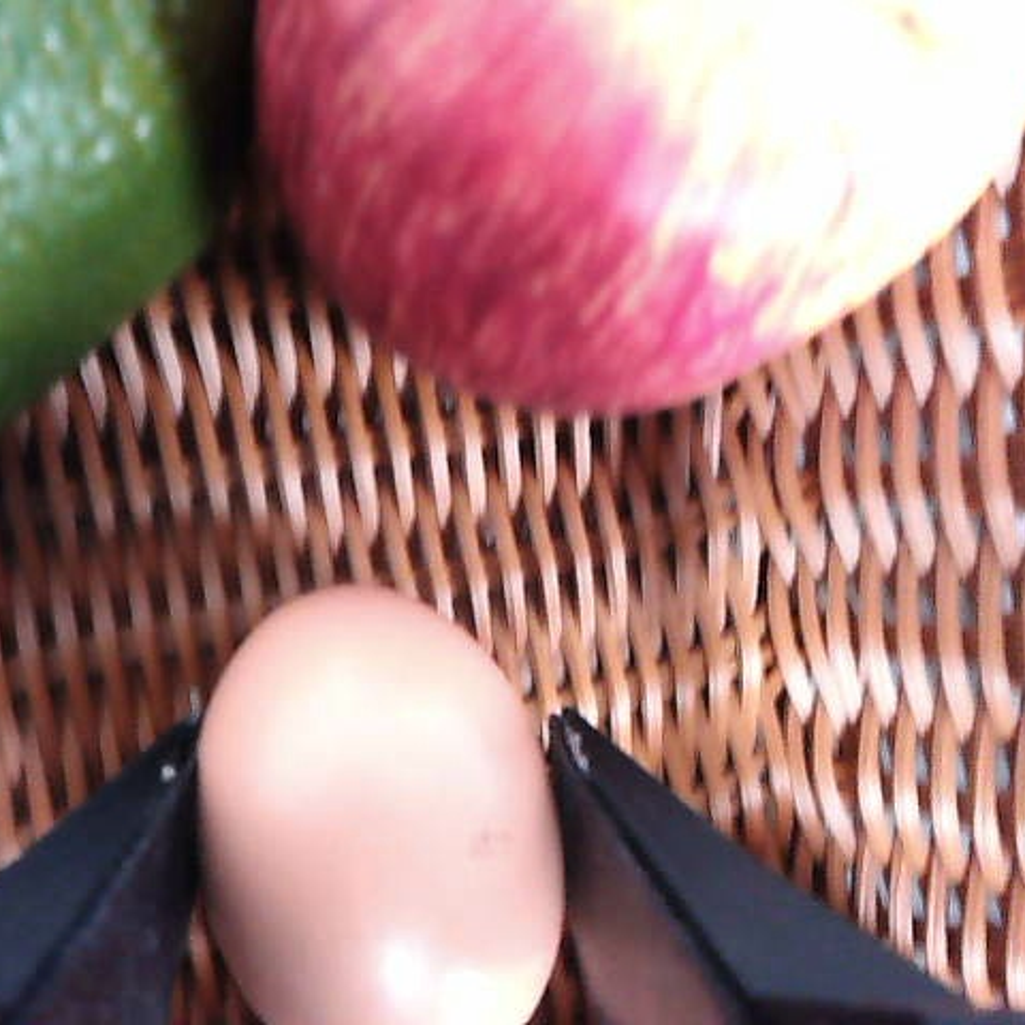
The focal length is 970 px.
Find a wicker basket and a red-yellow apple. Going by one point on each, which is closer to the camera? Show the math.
Wicker basket: at (383, 492), depth ≈ 13.9 cm
Red-yellow apple: at (639, 195), depth ≈ 7.2 cm
Depths: 7.2 < 13.9
Closer: red-yellow apple
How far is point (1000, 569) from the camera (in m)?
0.116
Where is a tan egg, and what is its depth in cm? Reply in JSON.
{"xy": [379, 812], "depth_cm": 9.6}
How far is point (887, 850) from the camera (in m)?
0.136
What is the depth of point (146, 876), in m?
0.097
